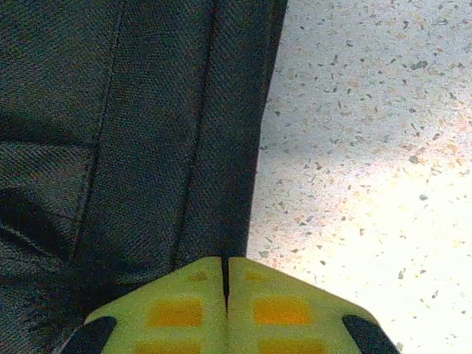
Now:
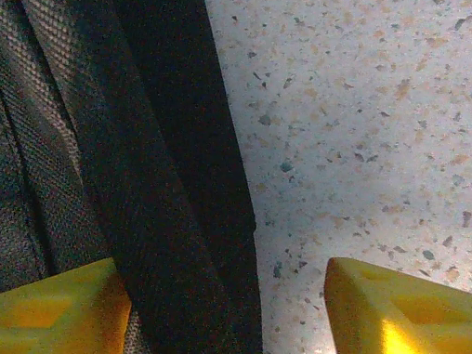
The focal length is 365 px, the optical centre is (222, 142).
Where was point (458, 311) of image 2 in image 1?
on the gripper
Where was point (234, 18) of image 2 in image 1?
[404, 81]
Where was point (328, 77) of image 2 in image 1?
[467, 139]
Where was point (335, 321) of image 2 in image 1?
on the gripper
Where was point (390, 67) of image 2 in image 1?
out of view
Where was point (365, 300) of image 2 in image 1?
on the gripper
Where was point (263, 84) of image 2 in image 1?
[417, 133]
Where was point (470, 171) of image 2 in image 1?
out of view
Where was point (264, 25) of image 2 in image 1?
[425, 92]
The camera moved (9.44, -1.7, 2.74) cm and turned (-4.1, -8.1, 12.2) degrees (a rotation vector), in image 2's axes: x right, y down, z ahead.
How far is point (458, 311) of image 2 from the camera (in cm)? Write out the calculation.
In image 1: it moves with the camera, so can't triangulate
Depth by eye ≈ 6.5 cm
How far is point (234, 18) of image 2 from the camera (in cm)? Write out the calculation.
In image 1: (404, 81)
Lens distortion: small
With the camera's turn undone = (404, 81) rotated by (4.1, 8.1, -12.2) degrees = (455, 0)
Shift in x = 455 - 234 = 221 px
Pixels from centre = 455 - 222 = 233 px
Depth = (focal length * move right - pixels from centre * move ahead) / shift = (365 * 9.44 - 233 * 2.74) / 221 = (3445.6 - 638.42) / 221 = 2807.18 / 221 = 12.7 cm
